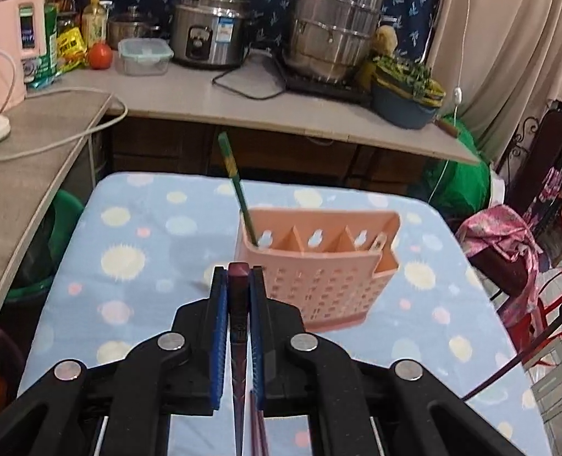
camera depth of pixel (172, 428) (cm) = 28.4
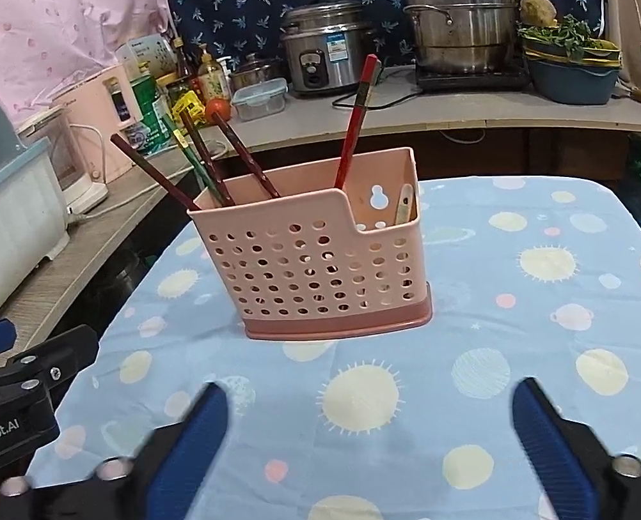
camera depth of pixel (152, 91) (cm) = 87.6
